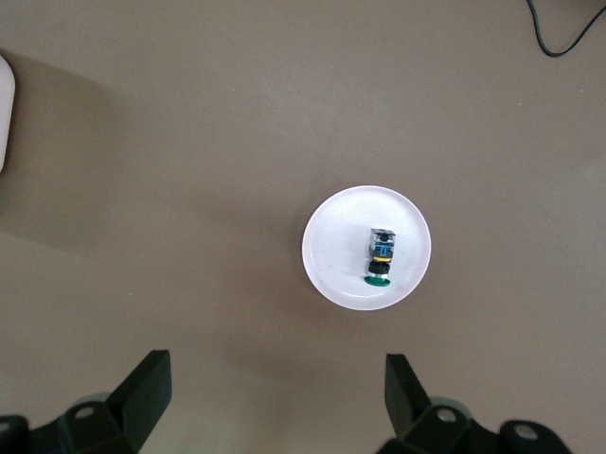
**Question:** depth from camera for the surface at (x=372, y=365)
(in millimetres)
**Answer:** 583

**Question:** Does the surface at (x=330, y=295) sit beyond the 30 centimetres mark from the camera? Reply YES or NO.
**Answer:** YES.

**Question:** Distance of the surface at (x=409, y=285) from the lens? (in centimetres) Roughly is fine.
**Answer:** 55

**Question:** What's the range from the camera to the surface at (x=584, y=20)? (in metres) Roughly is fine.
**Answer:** 0.49

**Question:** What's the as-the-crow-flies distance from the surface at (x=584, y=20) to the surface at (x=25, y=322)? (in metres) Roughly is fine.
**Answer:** 0.94

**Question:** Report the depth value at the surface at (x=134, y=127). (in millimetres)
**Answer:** 528

